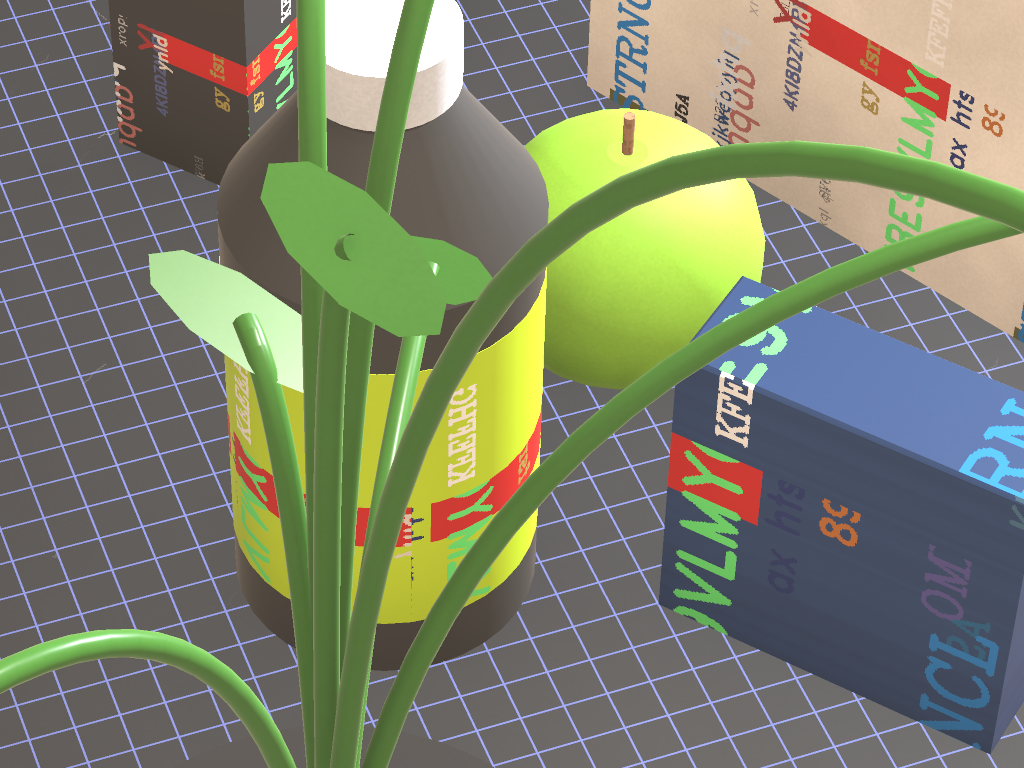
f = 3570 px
(1) What's the depth to pixel (x=455, y=85)?
Solution: approximately 65.3 centimeters
(2) Identify the one closer to the camera: pixel (x=605, y=39) or pixel (x=429, y=574).
Solution: pixel (x=429, y=574)
(3) I want to know how far pixel (x=154, y=355) is from the camera.
Solution: approximately 79.5 centimeters
(4) From this vantage point, how far off is pixel (x=282, y=29)?
Solution: approximately 81.0 centimeters
(5) how far away is pixel (x=615, y=681) from the camera in this shot
Solution: approximately 73.3 centimeters
(6) the depth at pixel (x=229, y=718)?
Solution: approximately 72.4 centimeters
